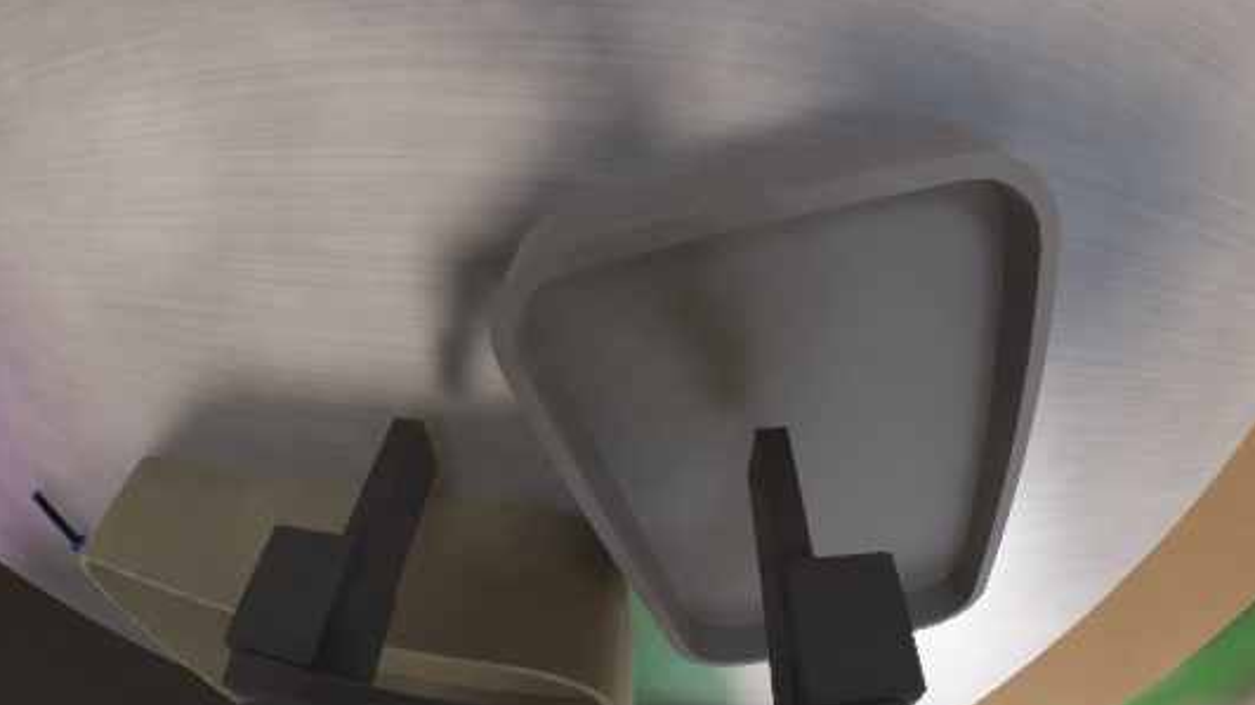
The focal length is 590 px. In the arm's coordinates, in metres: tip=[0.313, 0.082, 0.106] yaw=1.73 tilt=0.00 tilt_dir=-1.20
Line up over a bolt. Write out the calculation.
Bolt: at (60, 522)
Where the gripper would land: (589, 421)
Gap right in the image ≈ -0.287 m
Gap up in the image ≈ -0.103 m
Image right, in the arm's axes = (cos(yaw), sin(yaw)) = (cos(1.73), sin(1.73)) = (-0.159, 0.987)
Image up, in the arm's axes = (-sin(yaw), cos(yaw)) = (-0.987, -0.159)
Move = gap right × image right + gap up × image up = -0.287 × (-0.159, 0.987) + (-0.103) × (-0.987, -0.159) = (0.147, -0.267) m
Goal = tip + move = (0.313, 0.082) + (0.147, -0.267) = (0.460, -0.185) m
Length of the move = √(0.147² + (-0.267)²) = 0.305 m
Lined up to begin with (within 0.02 m)? 0.305 ≥ 0.02, so no
